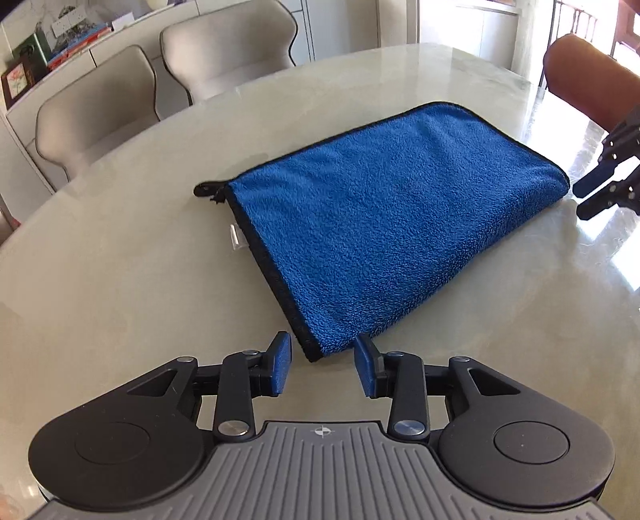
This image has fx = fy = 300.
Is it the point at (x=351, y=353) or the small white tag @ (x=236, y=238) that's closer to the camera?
point at (x=351, y=353)
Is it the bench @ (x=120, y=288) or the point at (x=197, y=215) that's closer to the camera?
bench @ (x=120, y=288)
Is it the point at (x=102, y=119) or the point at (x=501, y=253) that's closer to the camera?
point at (x=501, y=253)
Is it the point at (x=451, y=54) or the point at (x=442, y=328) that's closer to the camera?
point at (x=442, y=328)
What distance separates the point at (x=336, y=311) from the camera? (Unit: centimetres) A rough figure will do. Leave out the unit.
17
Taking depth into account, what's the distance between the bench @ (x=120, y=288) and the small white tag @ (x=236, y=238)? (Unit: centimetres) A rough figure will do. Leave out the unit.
11
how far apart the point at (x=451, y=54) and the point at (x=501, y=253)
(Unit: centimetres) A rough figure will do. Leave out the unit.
50
